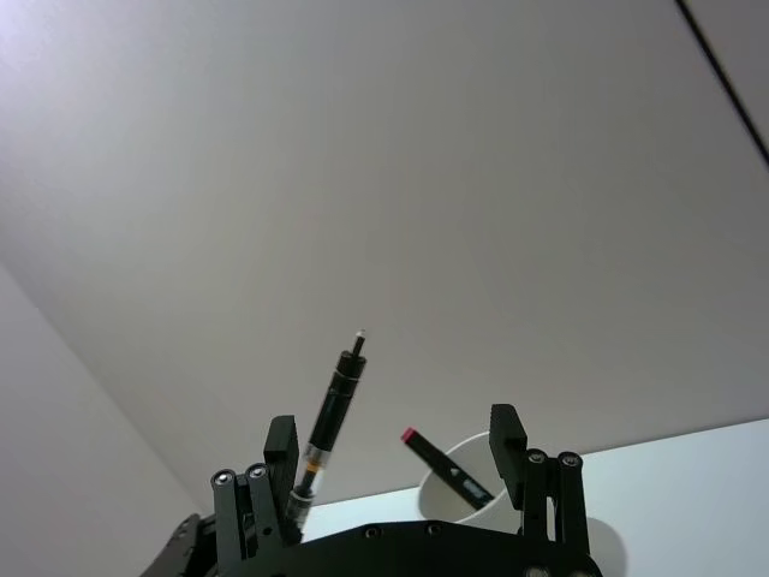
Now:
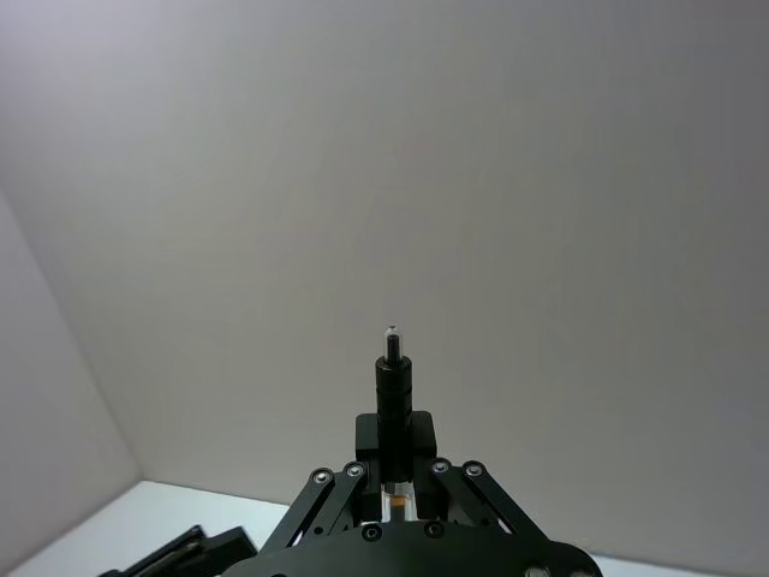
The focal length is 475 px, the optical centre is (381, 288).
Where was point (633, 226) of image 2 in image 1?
[555, 129]
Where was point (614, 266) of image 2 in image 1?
[552, 169]
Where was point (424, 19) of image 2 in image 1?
[332, 19]
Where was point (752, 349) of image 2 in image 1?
[688, 198]
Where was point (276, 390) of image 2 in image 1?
[311, 391]
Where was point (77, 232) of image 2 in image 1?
[99, 309]
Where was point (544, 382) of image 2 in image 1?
[533, 295]
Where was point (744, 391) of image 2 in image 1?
[696, 238]
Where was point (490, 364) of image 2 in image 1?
[483, 296]
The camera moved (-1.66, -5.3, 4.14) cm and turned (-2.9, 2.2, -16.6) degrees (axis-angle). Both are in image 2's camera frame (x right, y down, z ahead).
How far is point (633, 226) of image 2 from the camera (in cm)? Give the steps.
Same point in image 1: (555, 129)
Lens distortion: small
Corrected for the turn = (555, 129) rotated by (2.9, -2.2, 16.6) degrees = (579, 159)
Parallax in y = 159 - 226 = -67 px
Pixels from centre = 159 - 288 = -129 px
Depth = (focal length × move down - pixels from centre × move ahead) / parallax = (475 × (-5.3) - (-129) × 4.14) / (-67) = (-2517.5 - (-534.06)) / (-67) = -1983.44 / (-67) = 29.6 cm
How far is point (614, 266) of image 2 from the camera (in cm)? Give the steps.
Same point in image 1: (552, 169)
Lens distortion: small
Corrected for the turn = (552, 169) rotated by (2.9, -2.2, 16.6) degrees = (564, 197)
Parallax in y = 197 - 266 = -69 px
Pixels from centre = 197 - 288 = -91 px
Depth = (focal length × move down - pixels from centre × move ahead) / parallax = (475 × (-5.3) - (-91) × 4.14) / (-69) = (-2517.5 - (-376.74)) / (-69) = -2140.76 / (-69) = 31.0 cm
